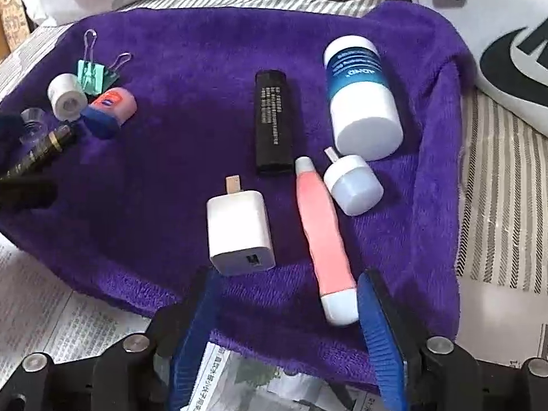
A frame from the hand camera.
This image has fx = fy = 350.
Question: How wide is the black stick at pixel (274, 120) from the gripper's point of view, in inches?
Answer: approx. 0.8 in

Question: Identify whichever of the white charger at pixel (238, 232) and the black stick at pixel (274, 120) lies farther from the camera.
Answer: the black stick

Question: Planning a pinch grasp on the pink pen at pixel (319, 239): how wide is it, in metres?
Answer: approx. 0.016 m

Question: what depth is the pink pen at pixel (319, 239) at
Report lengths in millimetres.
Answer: approx. 156 mm

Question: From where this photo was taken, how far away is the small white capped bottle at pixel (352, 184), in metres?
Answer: approx. 0.159 m

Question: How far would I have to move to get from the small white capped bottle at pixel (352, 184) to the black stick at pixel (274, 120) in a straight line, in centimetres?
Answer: approx. 6.6 cm

